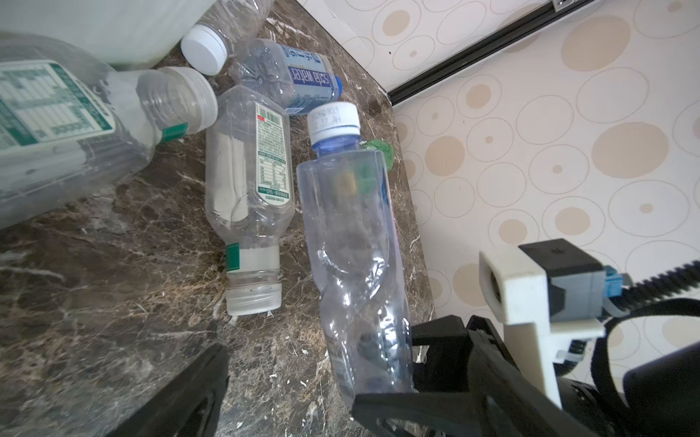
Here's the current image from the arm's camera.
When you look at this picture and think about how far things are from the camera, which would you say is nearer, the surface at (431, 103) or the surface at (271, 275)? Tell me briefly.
The surface at (271, 275) is nearer.
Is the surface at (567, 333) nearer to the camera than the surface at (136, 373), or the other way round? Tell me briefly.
Going with the surface at (567, 333).
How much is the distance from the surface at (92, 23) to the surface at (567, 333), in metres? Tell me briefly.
0.264 m or so.
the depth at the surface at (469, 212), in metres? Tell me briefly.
0.648 m, roughly.
